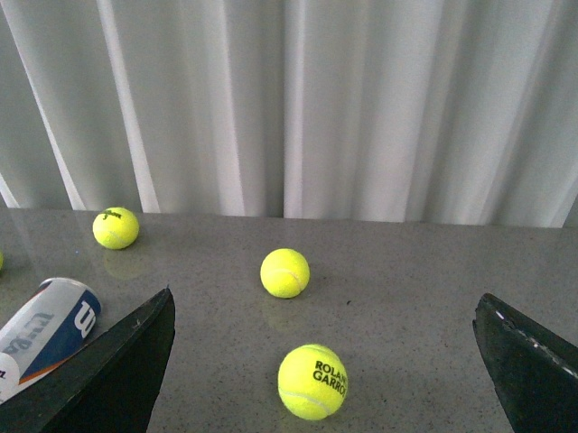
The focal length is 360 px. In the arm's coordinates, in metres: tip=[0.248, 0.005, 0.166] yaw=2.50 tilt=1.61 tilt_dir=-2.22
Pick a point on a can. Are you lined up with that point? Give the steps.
Can: pixel (44, 329)
Spot straight below the gripper: below the picture
Error right in the picture ≈ -0.261 m
Error up in the picture ≈ 0.189 m
Picture right, in the arm's axes = (cos(yaw), sin(yaw)) = (cos(2.50), sin(2.50)) = (-0.801, 0.598)
Picture up, in the arm's axes = (-sin(yaw), cos(yaw)) = (-0.598, -0.801)
Move = error right × picture right + error up × picture up = -0.261 × (-0.801, 0.598) + 0.189 × (-0.598, -0.801) = (0.096, -0.307) m
Goal = tip + move = (0.248, 0.005) + (0.096, -0.307) = (0.344, -0.302) m
Distance to move = √(0.096² + (-0.307)²) = 0.322 m
Lined up (within 0.02 m)? 0.322 ≥ 0.02, so no
